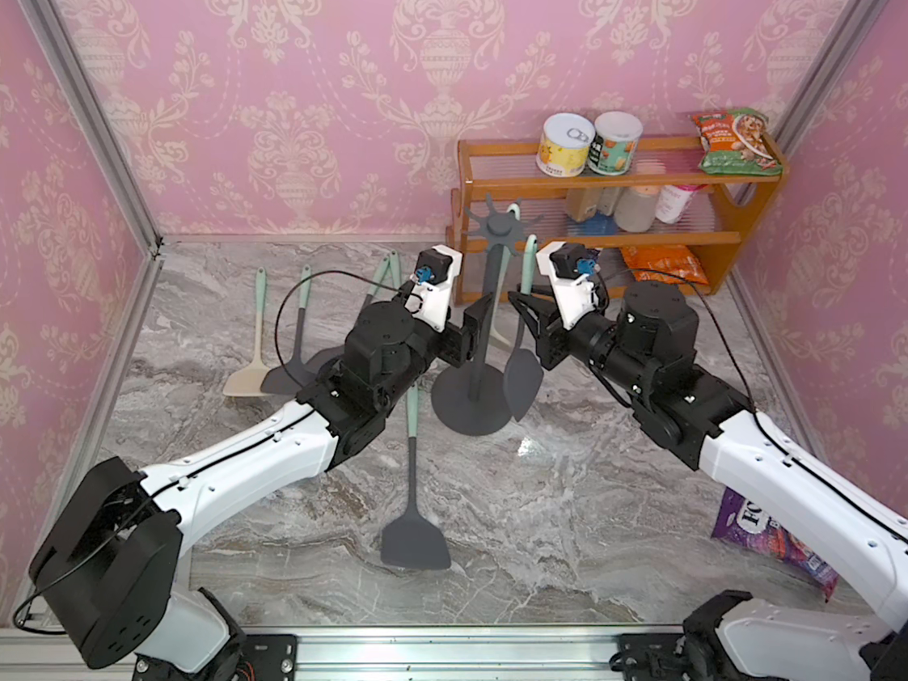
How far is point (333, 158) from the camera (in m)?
1.106
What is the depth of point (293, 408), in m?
0.584
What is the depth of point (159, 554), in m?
0.418
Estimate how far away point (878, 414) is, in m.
0.867
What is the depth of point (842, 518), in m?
0.461
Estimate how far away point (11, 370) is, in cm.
84.2
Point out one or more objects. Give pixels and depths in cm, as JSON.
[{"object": "mint beige scraper spatula", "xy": [255, 376], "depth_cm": 99.7}, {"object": "mint grey ladle", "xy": [522, 377], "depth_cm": 82.5}, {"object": "mint grey solid spatula", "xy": [416, 541], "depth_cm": 84.7}, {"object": "purple Foxs candy bag", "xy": [734, 524], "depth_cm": 84.3}, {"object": "wooden three-tier shelf", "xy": [645, 210], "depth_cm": 101.1}, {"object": "white pink bottle", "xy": [674, 197], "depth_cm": 98.5}]
